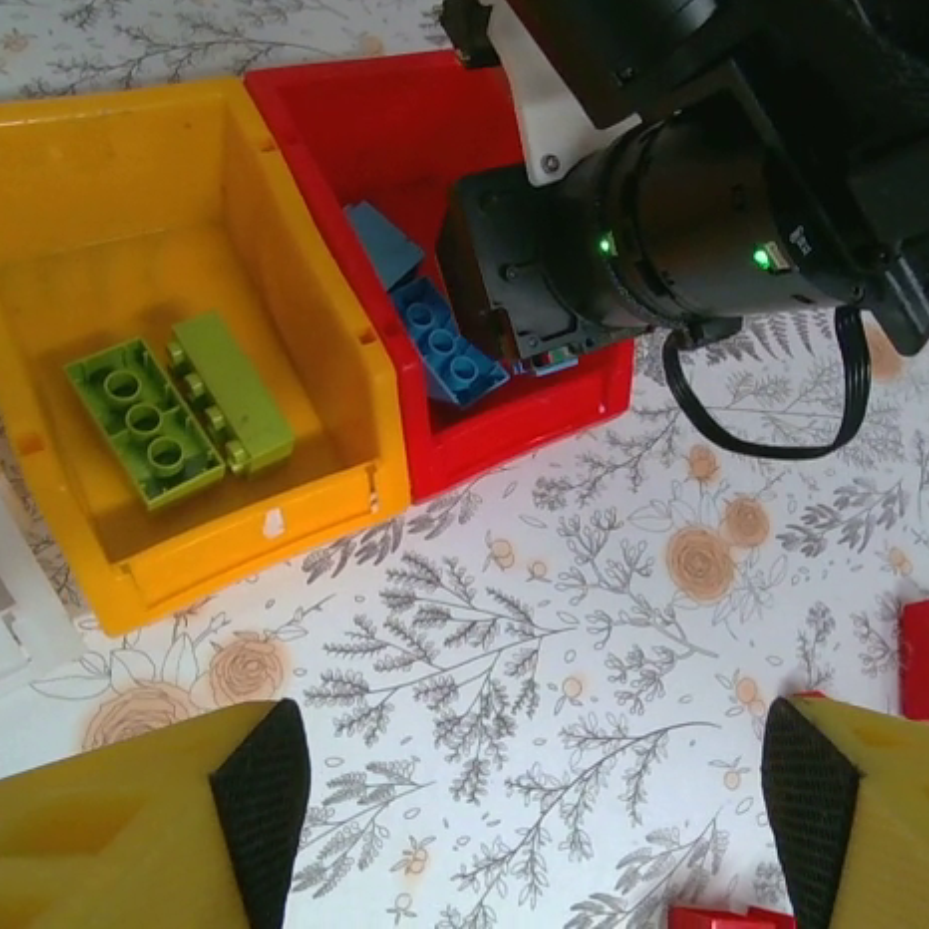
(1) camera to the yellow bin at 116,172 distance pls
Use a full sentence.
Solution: The distance from the camera to the yellow bin at 116,172 is 30.4 cm.
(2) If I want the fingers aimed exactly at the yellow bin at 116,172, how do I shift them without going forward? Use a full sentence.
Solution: Lining up the fingers on the yellow bin at 116,172 means moving them 16.3 cm left and 3.8 cm up.
